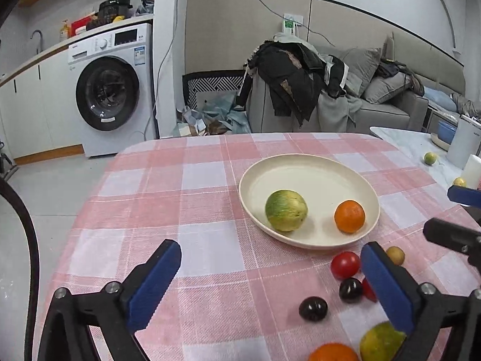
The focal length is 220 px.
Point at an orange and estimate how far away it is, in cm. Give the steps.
Position in the image: (349, 216)
Edges: (336, 227), (362, 207)
Apparent span = sqrt((362 - 336)^2 + (227 - 207)^2) = 33 px
Actual span: about 3.9 cm
Depth = focal length * actual span / apparent span = 220 * 3.9 / 33 = 26.0 cm
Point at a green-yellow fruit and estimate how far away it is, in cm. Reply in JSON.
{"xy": [380, 345], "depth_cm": 10.9}
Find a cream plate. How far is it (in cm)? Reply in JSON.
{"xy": [311, 173], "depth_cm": 35.1}
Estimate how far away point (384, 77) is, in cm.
134.3
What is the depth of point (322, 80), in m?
1.16
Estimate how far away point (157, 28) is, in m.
0.85
